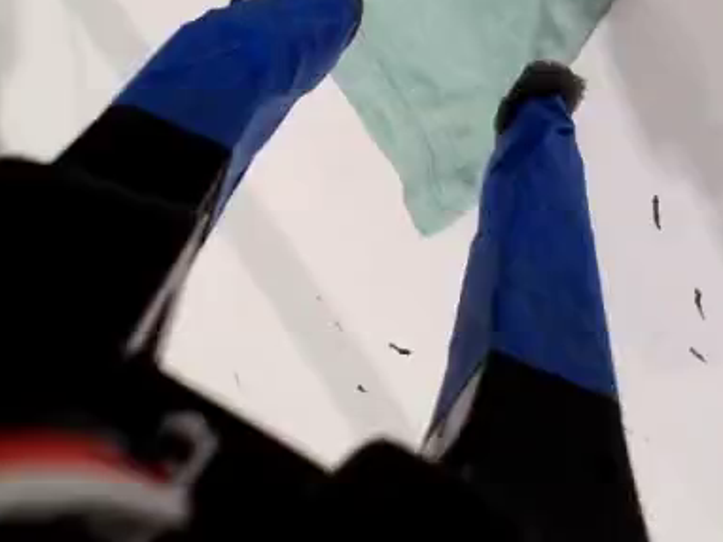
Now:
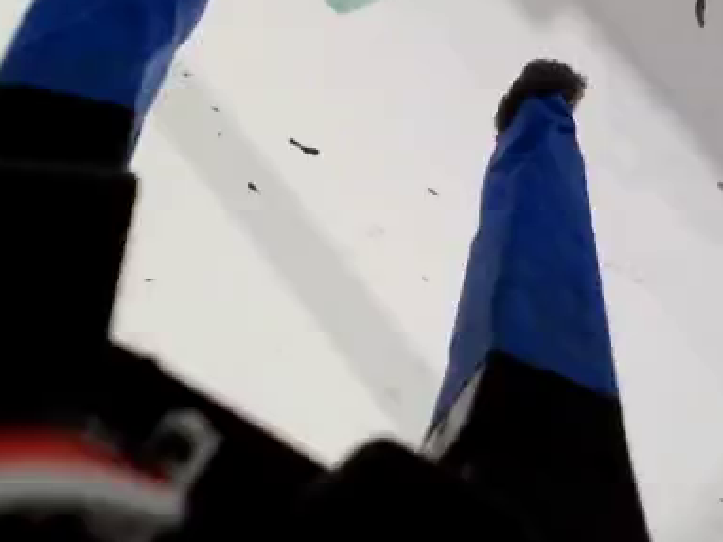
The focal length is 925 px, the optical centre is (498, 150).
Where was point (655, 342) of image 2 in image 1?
[657, 491]
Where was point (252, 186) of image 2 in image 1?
[361, 388]
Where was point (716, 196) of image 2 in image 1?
[688, 359]
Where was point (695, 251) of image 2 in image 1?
[678, 404]
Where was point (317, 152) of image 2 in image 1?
[409, 352]
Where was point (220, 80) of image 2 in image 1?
[344, 301]
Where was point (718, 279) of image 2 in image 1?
[696, 427]
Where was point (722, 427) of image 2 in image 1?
out of view
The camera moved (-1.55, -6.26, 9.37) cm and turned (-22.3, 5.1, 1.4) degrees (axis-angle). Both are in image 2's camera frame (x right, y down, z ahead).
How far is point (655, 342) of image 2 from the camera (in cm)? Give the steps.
Same point in image 1: (657, 491)
Lens distortion: small
With the camera's turn undone = (657, 491) rotated by (22.3, -5.1, -1.4) degrees = (569, 112)
Disparity in y = 112 - 342 = -230 px
Pixels from centre = 112 - 150 = -38 px
Depth = (focal length × move down - pixels from centre × move ahead) / disparity = (925 × (-6.26) - (-38) × 9.37) / (-230) = (-5790.5 - (-356.06)) / (-230) = -5434.44 / (-230) = 23.6 cm
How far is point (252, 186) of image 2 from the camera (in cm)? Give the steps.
Same point in image 1: (361, 388)
Lens distortion: small
With the camera's turn undone = (361, 388) rotated by (22.3, -5.1, -1.4) degrees = (280, 27)
Disparity in y = 27 - 186 = -159 px
Pixels from centre = 27 - 150 = -123 px
Depth = (focal length × move down - pixels from centre × move ahead) / disparity = (925 × (-6.26) - (-123) × 9.37) / (-159) = (-5790.5 - (-1152.51)) / (-159) = -4637.99 / (-159) = 29.2 cm
